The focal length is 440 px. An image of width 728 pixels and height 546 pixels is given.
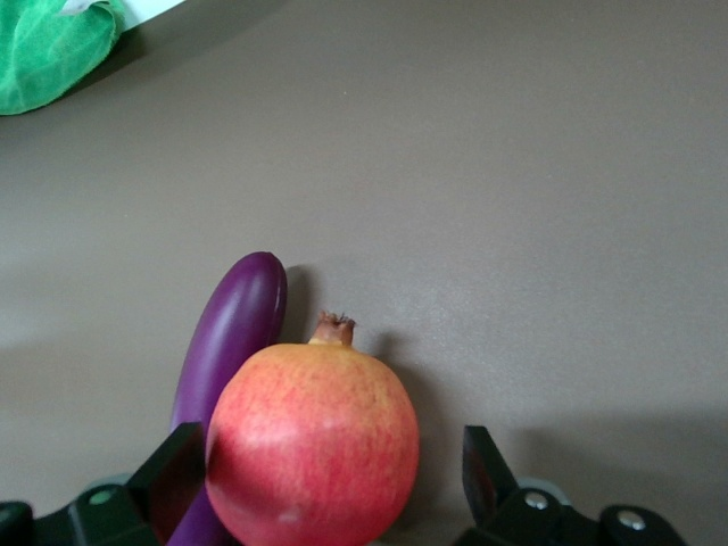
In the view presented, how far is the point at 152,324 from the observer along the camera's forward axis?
26.2 centimetres

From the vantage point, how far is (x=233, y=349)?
196 mm

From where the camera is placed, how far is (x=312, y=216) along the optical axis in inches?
9.38

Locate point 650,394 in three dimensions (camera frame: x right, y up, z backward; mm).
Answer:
(104, -44, -161)

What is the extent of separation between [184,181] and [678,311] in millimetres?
272

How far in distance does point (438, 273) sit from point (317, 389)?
3.35 inches

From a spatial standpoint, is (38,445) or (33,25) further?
(33,25)

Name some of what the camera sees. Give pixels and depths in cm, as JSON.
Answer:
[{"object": "pomegranate", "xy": [312, 444], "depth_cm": 13.6}]

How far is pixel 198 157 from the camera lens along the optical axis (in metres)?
0.282

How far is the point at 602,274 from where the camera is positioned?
177 mm

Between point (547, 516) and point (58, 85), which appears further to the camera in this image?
point (58, 85)

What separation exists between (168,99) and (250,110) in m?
0.077

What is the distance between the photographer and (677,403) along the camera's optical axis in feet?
0.515

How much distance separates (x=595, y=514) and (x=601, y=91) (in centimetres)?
17.4

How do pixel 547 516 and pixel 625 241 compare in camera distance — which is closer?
pixel 547 516

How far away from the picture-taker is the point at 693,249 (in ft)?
0.546

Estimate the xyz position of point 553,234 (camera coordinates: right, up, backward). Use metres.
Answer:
(0.080, 0.017, -0.188)

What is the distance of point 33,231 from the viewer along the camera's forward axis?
330 millimetres
